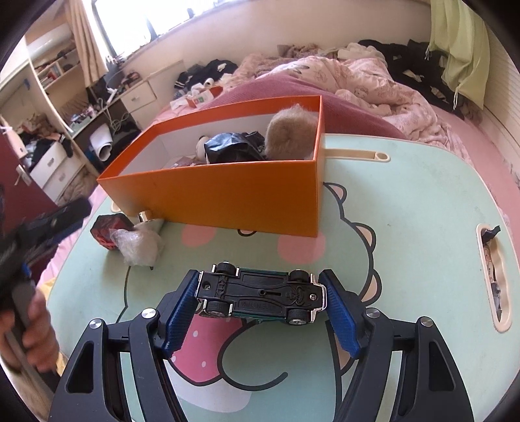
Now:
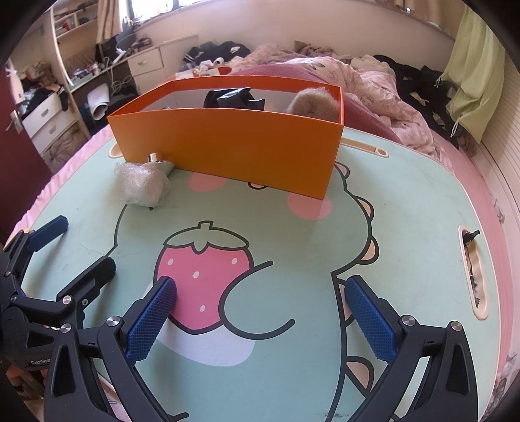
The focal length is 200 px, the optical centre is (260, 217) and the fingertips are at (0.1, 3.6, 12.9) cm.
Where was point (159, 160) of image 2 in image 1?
[149, 219]
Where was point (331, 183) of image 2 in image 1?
[326, 213]
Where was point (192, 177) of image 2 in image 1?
[184, 230]
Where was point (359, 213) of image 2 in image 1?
[359, 244]
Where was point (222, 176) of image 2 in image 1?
[212, 226]
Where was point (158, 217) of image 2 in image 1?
[158, 277]
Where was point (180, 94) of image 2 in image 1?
[165, 137]
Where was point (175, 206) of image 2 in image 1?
[172, 265]
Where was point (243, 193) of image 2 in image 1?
[233, 243]
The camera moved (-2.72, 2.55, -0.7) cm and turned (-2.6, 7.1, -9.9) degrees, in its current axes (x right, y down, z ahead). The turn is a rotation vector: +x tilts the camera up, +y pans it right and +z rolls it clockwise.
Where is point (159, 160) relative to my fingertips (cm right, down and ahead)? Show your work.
Match in image 1: (149, 219)
Lens distortion: noticeable, but triangulation still works here
Corrected for the turn = (149, 219) rotated by (2.6, -7.1, 9.9) degrees = (116, 187)
Disparity in x = 116 - 159 = -43 px
Pixels from centre = 116 - 260 = -144 px
Depth = (focal length * move right - pixels from centre * move ahead) / disparity = (200 * (-2.72) - (-144) * (-0.7)) / (-43) = (-544 - 100.8) / (-43) = -644.8 / (-43) = 15.0 cm
Right of the camera: about -8.6 cm
Down from the camera: about -4.9 cm
Offset = (right, down, depth) - fingertips = (-8.6, -4.9, 15.0) - (0.1, 3.6, 12.9) = (-8.7, -8.5, 2.1) cm
Between the fingers? no
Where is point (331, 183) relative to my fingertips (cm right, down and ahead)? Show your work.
Match in image 1: (326, 213)
Lens distortion: small
Corrected for the turn = (326, 213) rotated by (2.6, -7.1, 9.9) degrees = (300, 213)
Disparity in x = 300 - 331 = -31 px
Pixels from centre = 300 - 260 = 40 px
Depth = (focal length * move right - pixels from centre * move ahead) / disparity = (200 * (-2.72) - 40 * (-0.7)) / (-31) = (-544 - (-28)) / (-31) = -516 / (-31) = 16.6 cm
Right of the camera: about 6.2 cm
Down from the camera: about -3.0 cm
Offset = (right, down, depth) - fingertips = (6.2, -3.0, 16.6) - (0.1, 3.6, 12.9) = (6.1, -6.6, 3.7) cm
Between the fingers? no
